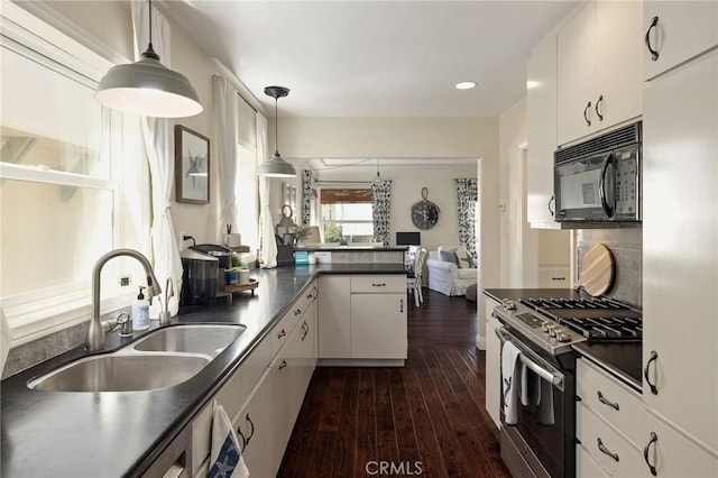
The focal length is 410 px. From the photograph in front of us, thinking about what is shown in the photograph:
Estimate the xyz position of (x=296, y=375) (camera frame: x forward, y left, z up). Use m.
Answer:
(2.59, 0.40, -0.87)

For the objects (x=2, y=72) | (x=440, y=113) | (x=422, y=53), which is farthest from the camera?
(x=440, y=113)

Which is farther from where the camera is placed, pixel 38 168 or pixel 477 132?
pixel 477 132

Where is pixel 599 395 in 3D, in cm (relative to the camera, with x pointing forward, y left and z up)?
(136, -81, -53)

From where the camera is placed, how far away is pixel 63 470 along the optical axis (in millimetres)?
731

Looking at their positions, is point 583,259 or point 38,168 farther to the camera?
point 583,259

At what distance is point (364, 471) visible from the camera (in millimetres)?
2189

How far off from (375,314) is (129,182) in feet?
7.66

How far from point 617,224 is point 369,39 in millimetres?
1743

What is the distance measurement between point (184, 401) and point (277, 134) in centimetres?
362

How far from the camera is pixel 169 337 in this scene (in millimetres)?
1796

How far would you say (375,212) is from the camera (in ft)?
28.9

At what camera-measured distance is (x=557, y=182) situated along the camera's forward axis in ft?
7.20

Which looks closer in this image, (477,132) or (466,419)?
(466,419)

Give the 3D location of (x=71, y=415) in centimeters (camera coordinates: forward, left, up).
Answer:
(94, 67, -41)

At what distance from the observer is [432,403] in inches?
119

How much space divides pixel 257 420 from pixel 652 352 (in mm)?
1385

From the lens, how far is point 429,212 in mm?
8727

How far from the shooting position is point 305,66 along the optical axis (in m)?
2.91

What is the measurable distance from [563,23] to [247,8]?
1.72 m

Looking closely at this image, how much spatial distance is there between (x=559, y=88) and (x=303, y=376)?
242cm

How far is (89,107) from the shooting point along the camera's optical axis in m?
1.83

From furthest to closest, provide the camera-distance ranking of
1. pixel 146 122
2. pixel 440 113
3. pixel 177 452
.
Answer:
1. pixel 440 113
2. pixel 146 122
3. pixel 177 452
